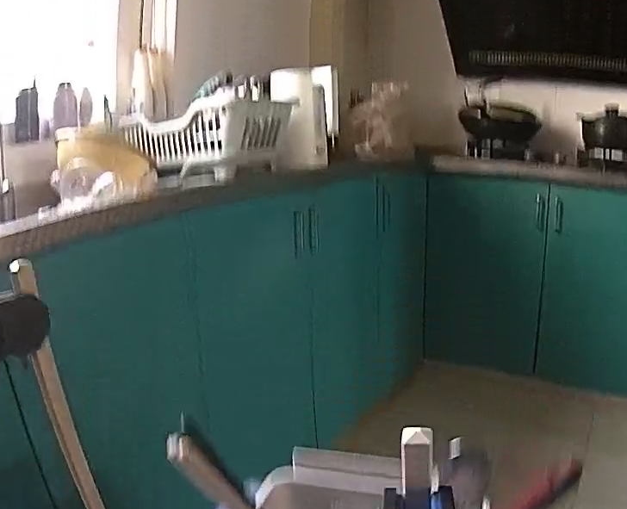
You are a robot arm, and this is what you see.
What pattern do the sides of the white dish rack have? Vertical slats with open gaps
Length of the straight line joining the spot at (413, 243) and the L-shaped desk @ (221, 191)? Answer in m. ~0.94 meters
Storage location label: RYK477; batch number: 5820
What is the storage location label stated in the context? The storage location label is RYK477.
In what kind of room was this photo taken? The photo was taken in a kitchen.
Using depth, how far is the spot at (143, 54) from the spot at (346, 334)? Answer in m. ~1.05 meters
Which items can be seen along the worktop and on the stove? A yellow basin, dish rack, bottles, plastic bag, wok and pot
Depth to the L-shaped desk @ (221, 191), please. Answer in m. ~0.99 meters
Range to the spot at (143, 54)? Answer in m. ~1.49 meters
